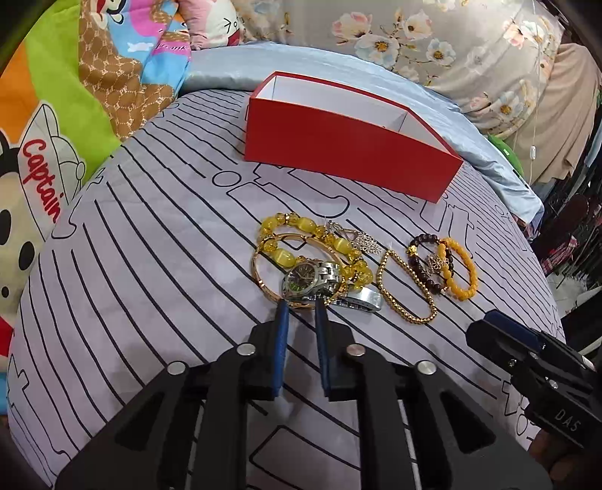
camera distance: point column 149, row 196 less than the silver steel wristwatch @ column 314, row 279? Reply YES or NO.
NO
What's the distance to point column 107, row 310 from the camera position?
about 9.9cm
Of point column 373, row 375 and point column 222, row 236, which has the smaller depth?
point column 373, row 375
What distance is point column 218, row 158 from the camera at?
about 20.7cm
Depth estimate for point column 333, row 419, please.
about 9.6cm
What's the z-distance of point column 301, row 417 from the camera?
about 9.4cm
